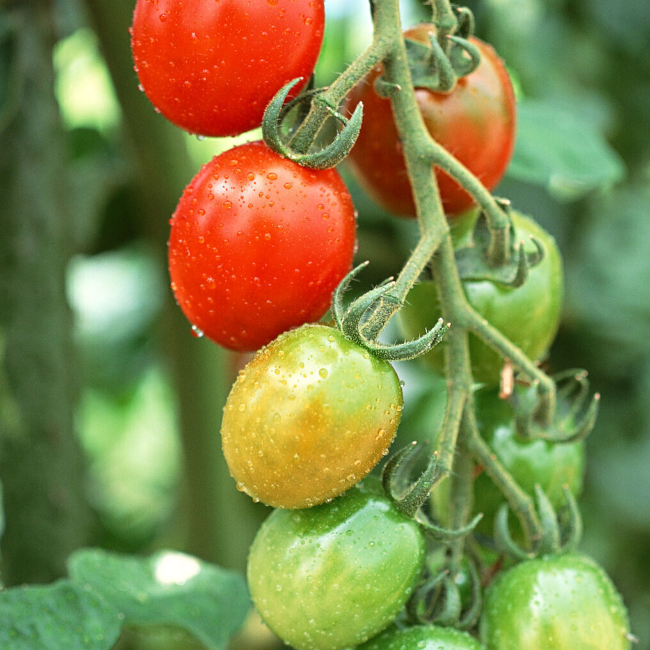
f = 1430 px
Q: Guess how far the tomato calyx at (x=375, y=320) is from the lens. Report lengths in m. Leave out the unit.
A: 0.220
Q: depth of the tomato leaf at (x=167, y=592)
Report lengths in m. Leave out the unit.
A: 0.288
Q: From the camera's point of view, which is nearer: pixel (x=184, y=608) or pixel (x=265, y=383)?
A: pixel (x=265, y=383)
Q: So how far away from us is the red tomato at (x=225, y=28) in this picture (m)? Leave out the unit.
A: 0.223
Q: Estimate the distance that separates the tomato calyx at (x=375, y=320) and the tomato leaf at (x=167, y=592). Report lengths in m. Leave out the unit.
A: 0.096
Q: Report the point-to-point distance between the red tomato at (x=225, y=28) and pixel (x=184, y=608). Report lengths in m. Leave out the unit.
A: 0.119
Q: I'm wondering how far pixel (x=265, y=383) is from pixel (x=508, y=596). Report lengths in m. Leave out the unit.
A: 0.058
